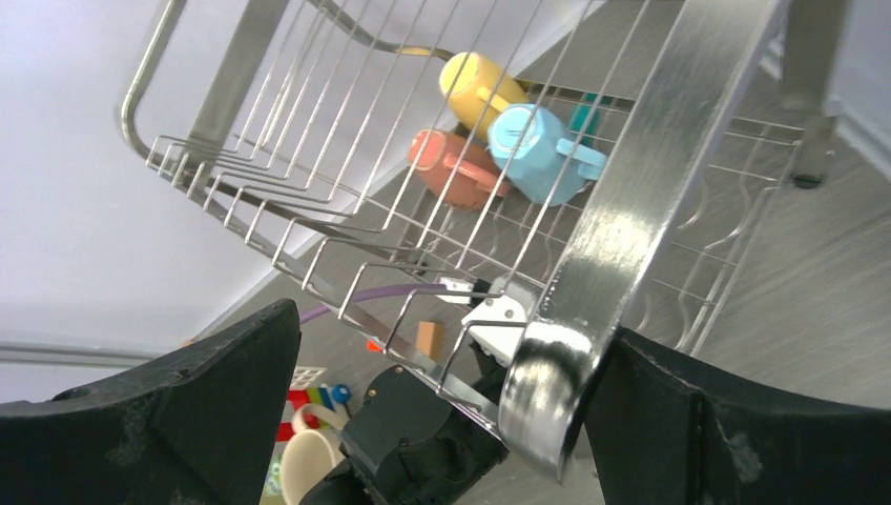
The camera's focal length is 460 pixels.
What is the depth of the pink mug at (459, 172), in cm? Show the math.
Physical size ≈ 11.3 cm
Endpoints: (428, 129), (482, 204)
Apparent size = √((482 - 428)² + (204 - 129)²) = 92 px
Distance = focal length × physical size / apparent size = 460 × 11.3 / 92 = 56.5 cm
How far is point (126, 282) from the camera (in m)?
0.786
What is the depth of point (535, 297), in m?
0.299
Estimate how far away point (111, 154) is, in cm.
58.8
